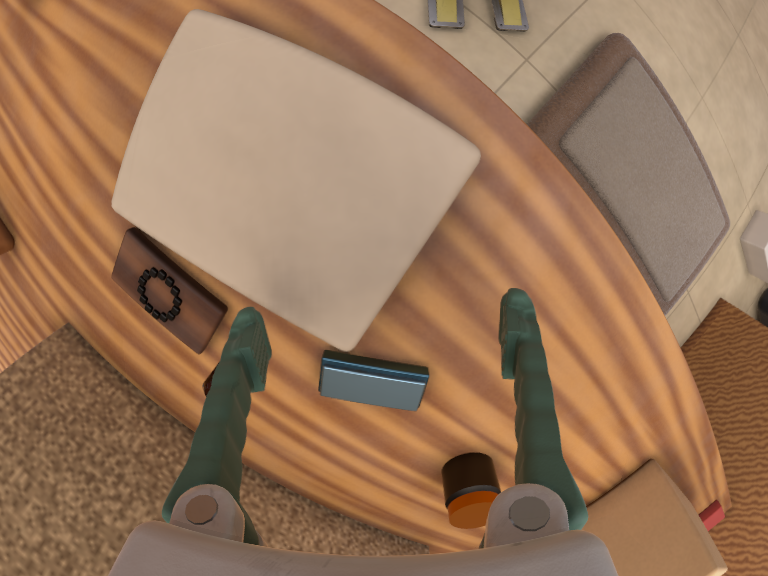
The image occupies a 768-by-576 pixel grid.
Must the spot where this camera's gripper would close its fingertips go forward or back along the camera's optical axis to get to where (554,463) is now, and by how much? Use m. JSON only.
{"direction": "back", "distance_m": 0.106}

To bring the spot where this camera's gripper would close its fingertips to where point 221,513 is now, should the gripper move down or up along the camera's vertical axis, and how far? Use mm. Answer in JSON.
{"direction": "down", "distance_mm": 34}

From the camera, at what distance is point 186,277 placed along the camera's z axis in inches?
9.70

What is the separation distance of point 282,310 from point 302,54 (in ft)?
0.525

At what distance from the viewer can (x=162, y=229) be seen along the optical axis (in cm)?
19.4

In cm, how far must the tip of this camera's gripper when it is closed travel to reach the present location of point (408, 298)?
8.4

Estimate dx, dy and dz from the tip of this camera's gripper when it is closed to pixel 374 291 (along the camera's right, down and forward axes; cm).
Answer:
(-0.4, -1.7, 3.0)

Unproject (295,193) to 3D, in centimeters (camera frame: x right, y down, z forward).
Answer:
(-5.1, -5.5, 18.5)

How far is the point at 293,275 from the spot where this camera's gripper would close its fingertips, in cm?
6.7

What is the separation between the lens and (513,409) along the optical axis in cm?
29.7

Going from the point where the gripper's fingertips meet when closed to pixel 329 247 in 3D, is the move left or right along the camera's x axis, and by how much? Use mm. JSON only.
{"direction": "left", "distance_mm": 31}

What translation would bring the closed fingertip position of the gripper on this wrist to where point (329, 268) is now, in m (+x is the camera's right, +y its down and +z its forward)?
(-0.031, -0.031, 0.026)

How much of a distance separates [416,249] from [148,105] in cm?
20.5

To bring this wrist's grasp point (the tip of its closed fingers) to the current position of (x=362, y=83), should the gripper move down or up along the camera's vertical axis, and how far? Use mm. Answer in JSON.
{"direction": "up", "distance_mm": 132}

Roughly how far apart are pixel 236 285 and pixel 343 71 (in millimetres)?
149

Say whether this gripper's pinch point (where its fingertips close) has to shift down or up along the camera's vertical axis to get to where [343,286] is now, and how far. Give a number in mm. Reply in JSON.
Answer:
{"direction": "up", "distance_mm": 20}

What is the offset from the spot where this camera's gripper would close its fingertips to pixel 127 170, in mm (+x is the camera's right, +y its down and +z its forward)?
(-179, -102, 2)

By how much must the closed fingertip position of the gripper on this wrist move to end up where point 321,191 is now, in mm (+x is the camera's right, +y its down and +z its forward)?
(-34, -75, 8)

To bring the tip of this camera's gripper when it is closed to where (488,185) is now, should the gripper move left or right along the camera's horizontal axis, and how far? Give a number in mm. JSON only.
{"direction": "right", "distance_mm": 76}

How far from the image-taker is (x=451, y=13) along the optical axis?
0.735 m
